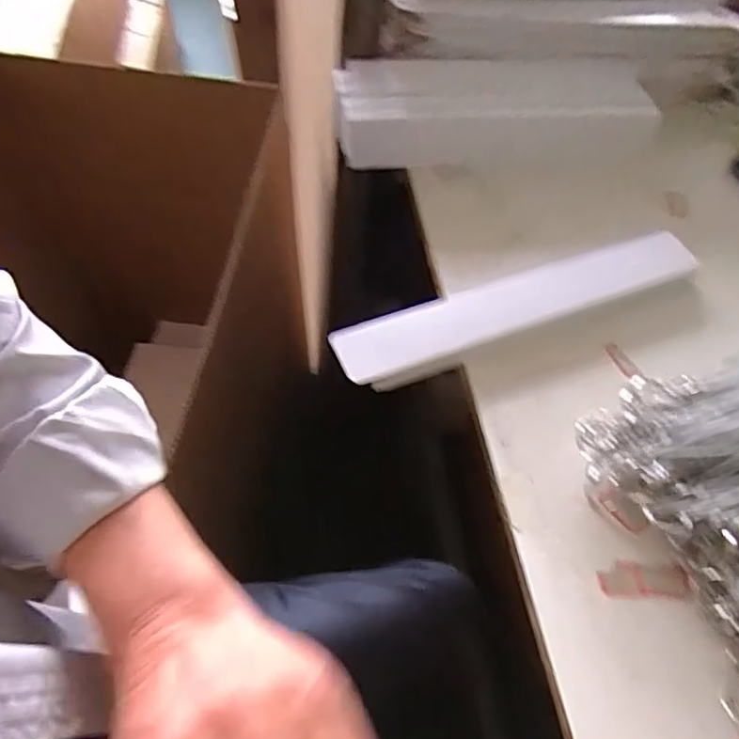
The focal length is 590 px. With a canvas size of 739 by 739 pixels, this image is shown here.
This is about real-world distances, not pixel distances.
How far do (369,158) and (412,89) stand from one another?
3.03 inches

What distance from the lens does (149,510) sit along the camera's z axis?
0.957ft

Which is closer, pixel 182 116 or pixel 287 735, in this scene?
pixel 287 735

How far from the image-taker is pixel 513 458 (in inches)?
16.71

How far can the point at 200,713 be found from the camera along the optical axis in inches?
7.52

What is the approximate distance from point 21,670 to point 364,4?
0.64 m

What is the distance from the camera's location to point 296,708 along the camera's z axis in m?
0.20

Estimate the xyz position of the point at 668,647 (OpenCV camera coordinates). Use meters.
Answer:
(0.192, 0.179, 0.348)

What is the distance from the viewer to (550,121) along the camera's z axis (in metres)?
0.60

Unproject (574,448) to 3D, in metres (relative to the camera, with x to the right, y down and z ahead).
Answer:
(0.155, 0.061, 0.428)

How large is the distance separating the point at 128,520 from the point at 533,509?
0.871 feet

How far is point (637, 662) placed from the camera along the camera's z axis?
0.34m

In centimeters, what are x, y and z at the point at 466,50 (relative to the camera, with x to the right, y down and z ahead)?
(10.4, -32.3, 65.6)

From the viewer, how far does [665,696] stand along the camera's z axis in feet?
1.08

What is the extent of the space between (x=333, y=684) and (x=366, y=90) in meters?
0.55

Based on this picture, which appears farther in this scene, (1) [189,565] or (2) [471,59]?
(2) [471,59]

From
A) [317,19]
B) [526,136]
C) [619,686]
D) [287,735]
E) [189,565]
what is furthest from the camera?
[317,19]

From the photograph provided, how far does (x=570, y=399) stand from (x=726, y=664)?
0.21 metres

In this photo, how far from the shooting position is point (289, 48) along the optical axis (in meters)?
0.71

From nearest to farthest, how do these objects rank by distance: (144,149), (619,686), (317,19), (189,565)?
1. (189,565)
2. (619,686)
3. (317,19)
4. (144,149)

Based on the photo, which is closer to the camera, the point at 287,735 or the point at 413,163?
the point at 287,735

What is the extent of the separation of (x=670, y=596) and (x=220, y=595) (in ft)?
0.96

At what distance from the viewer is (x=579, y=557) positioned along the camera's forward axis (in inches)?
15.24
